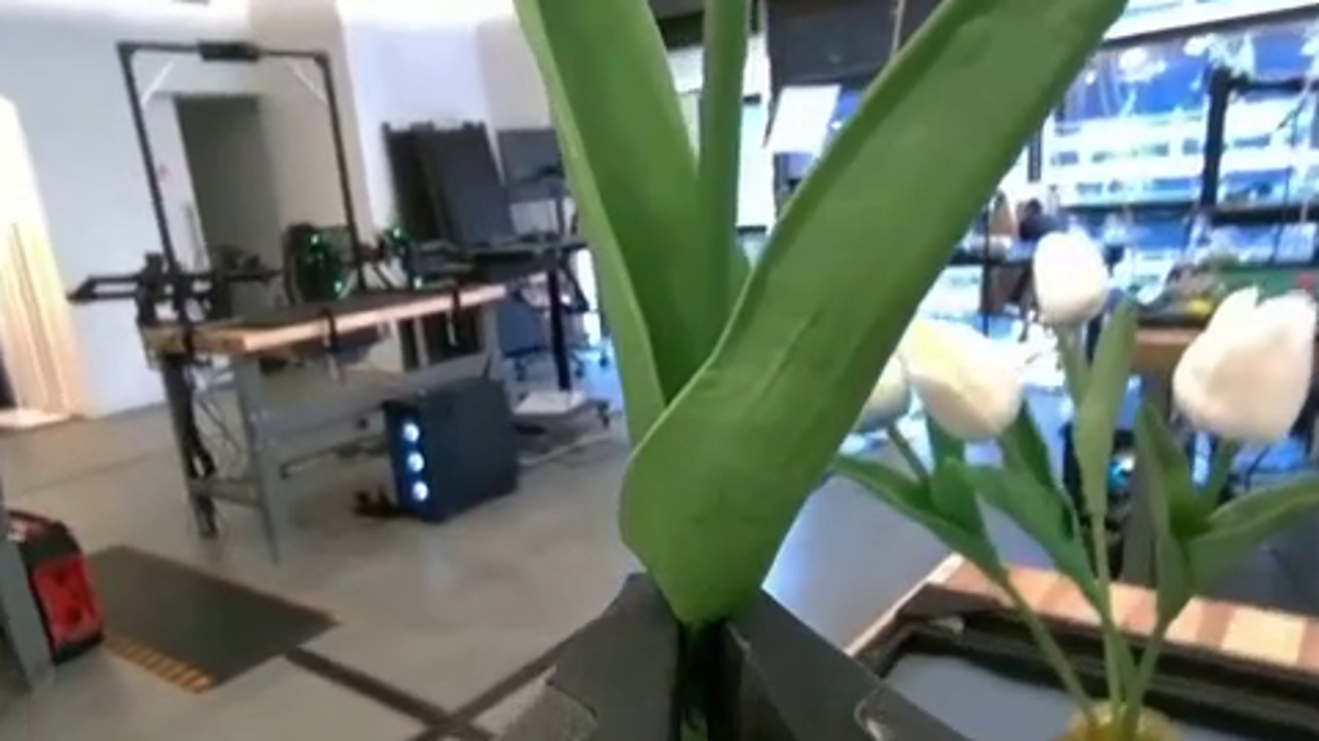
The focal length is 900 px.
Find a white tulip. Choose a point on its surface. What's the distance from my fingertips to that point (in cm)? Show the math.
Where the fingertips would meet: pixel (691, 619), depth ≈ 11.0 cm
White tulip: pixel (1246, 367), depth ≈ 24.9 cm
Forward = object depth - fingertip depth = 24.9 - 11.0 = 13.9 cm
Right of the fingertips ≈ 17.0 cm
Down from the fingertips ≈ -4.6 cm
Total distance = sqrt(forward^2 + right^2 + down^2) = sqrt(13.9^2 + 17.0^2 + (-4.6)^2) = 22.4 cm
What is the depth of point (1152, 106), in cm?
365.7
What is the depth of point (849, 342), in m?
0.085
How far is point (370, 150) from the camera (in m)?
4.722
